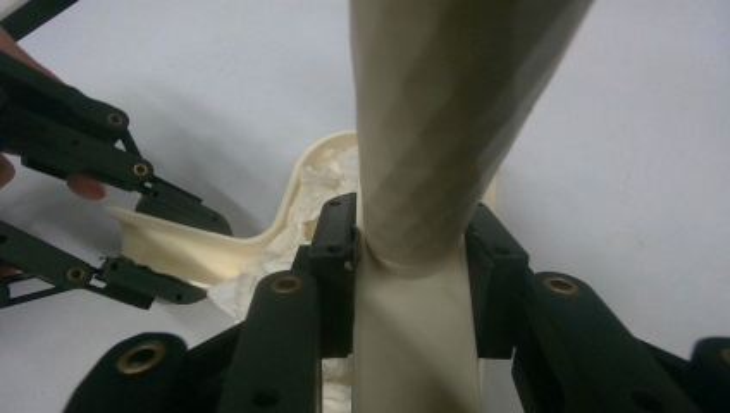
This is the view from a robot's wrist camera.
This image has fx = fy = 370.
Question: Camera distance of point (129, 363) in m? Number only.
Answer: 0.057

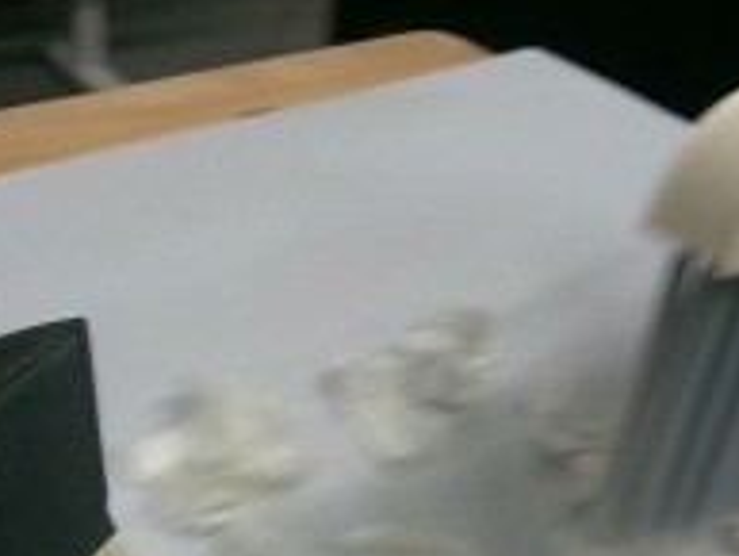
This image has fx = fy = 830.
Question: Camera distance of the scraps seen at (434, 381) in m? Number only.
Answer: 0.328

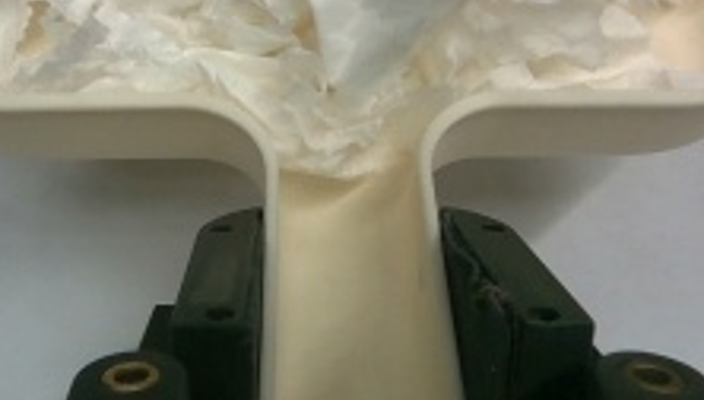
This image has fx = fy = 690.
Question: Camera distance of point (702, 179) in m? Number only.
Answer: 0.186

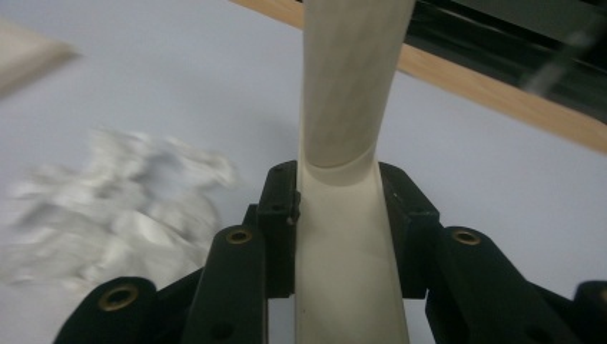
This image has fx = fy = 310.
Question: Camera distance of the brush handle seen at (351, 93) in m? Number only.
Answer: 0.069

